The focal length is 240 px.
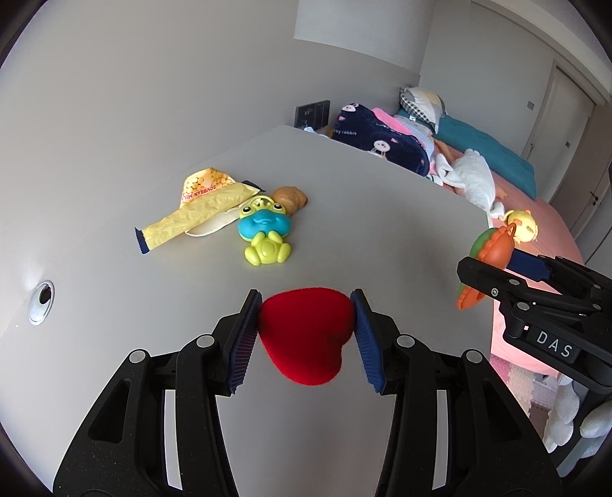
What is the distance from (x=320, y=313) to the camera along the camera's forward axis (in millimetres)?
102

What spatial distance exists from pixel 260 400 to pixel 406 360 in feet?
0.43

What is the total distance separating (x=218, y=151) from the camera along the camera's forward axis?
0.39 meters

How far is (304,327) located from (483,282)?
0.363 ft

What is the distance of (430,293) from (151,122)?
41.8cm

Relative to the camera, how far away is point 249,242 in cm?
25.2

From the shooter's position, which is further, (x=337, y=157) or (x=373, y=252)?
(x=337, y=157)

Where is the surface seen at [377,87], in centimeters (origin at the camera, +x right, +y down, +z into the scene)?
(34.8, -77.7, 94.9)

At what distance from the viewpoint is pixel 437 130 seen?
1471mm

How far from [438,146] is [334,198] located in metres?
1.53

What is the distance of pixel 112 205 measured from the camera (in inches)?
9.64

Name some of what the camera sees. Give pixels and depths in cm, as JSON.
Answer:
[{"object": "red heart", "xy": [306, 337], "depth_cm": 9.5}, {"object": "table", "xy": [383, 229], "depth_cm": 29.3}, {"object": "yellow wrapper", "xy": [191, 218], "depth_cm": 21.4}]

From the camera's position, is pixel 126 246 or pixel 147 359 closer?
pixel 147 359

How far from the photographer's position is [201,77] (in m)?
0.27

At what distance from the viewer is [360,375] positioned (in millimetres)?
169

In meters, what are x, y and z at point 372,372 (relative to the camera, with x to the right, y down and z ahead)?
(0.024, 0.047, 0.074)

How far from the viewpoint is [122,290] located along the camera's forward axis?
18.5 centimetres

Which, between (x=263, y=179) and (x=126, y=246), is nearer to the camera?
(x=126, y=246)
